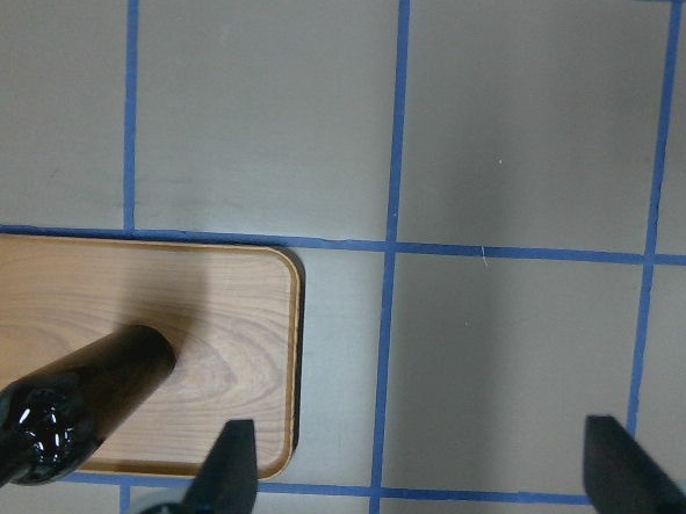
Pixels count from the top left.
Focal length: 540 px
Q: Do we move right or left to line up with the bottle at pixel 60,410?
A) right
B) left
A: B) left
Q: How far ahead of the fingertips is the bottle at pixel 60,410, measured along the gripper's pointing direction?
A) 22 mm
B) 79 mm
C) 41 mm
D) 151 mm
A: D) 151 mm
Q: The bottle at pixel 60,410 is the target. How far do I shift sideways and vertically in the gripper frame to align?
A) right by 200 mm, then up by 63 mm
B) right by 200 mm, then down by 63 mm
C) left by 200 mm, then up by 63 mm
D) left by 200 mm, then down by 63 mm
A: D) left by 200 mm, then down by 63 mm
